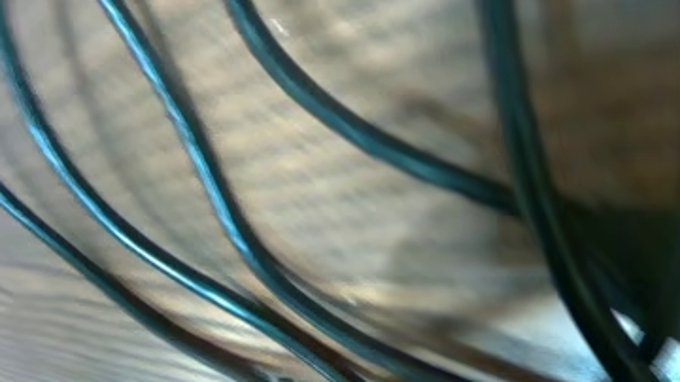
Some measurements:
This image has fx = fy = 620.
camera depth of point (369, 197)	0.121 meters
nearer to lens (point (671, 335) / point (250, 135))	point (671, 335)
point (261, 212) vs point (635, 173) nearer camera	point (635, 173)
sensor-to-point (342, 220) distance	0.127 meters
